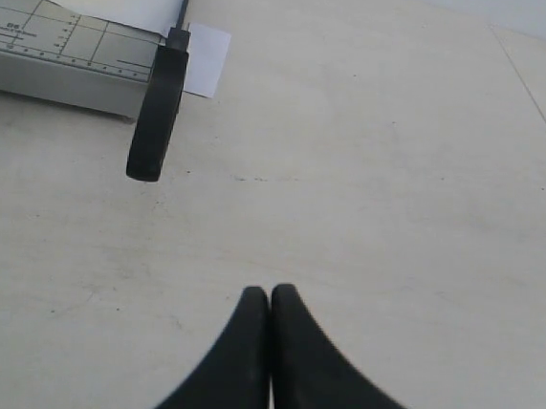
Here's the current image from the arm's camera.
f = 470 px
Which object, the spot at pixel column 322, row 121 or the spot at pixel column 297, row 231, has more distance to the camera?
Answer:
The spot at pixel column 322, row 121 is further away.
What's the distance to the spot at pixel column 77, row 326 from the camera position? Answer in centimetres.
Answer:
Approximately 24.0 centimetres.
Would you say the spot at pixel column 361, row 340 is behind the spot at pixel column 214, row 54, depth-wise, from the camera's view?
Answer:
No.
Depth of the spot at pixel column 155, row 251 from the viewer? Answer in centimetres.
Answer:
28.0 centimetres, roughly.
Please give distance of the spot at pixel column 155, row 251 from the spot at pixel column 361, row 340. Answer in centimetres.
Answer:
~13.3 centimetres
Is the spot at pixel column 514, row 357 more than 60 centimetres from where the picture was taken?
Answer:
No.
